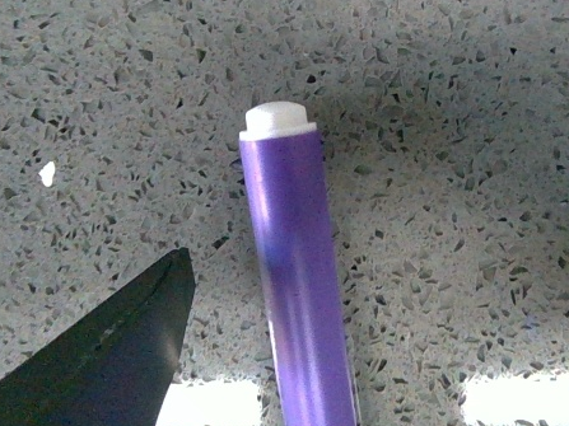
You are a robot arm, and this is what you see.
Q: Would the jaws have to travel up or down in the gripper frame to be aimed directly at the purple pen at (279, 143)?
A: Up
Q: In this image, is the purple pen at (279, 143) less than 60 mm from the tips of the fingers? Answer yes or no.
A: Yes
